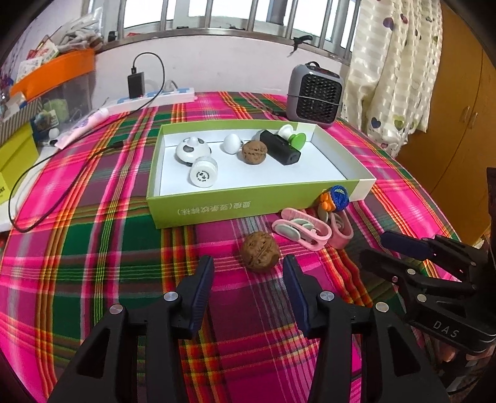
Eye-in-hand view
(1) What is the distance between the camera and the plaid-clothed desk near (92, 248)?
[a] 0.127 m [b] 0.262 m
Solution: [a]
(2) What is the distance between the camera and the loose brown wrinkled walnut?
[a] 0.204 m [b] 0.049 m [c] 0.127 m [d] 0.078 m
Solution: [c]
(3) What is the distance between the camera and the green-sided shallow cardboard box?
[a] 0.147 m [b] 0.250 m
Solution: [a]
(4) Teleop here, how wide is the loose brown wrinkled walnut so I can set the jaws?
[a] 0.013 m [b] 0.057 m [c] 0.027 m
Solution: [c]
(5) How far from the green-sided shallow cardboard box near (217, 205) is the loose brown wrinkled walnut near (260, 251)?
[a] 0.091 m [b] 0.050 m
Solution: [b]
